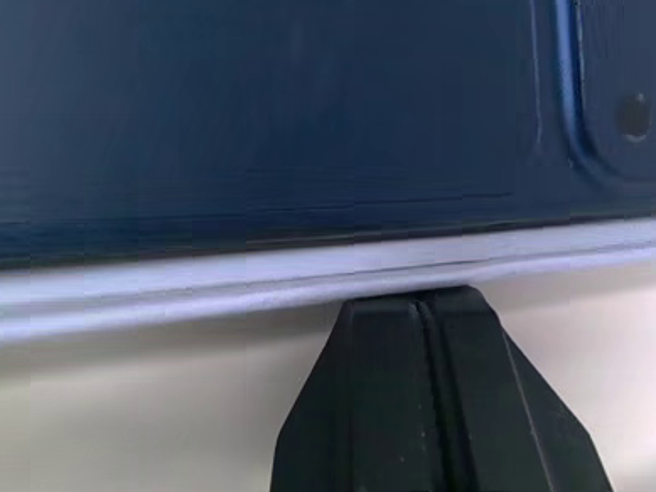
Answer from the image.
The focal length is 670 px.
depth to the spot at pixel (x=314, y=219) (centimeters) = 8.2
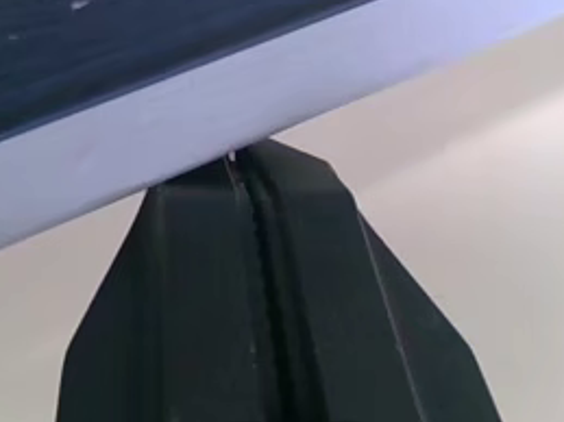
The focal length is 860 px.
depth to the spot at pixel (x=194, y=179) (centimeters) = 8.6
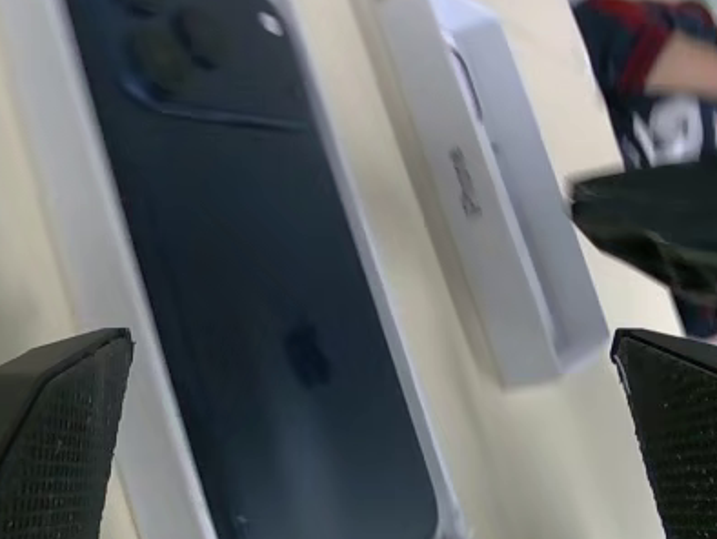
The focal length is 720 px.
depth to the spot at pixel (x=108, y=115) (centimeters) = 14.0
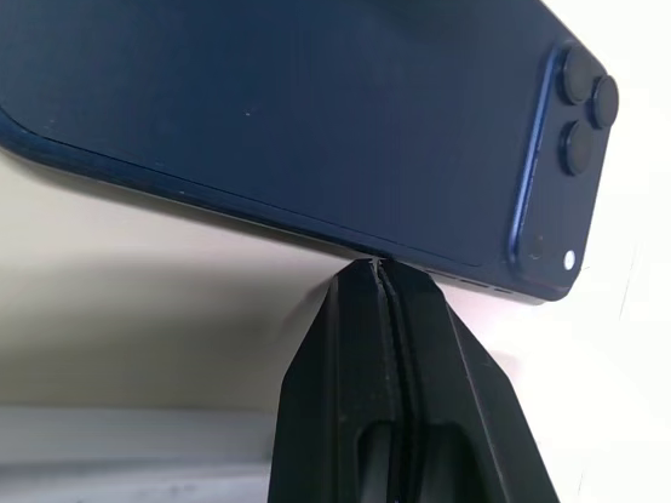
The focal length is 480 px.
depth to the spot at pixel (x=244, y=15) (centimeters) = 7.8
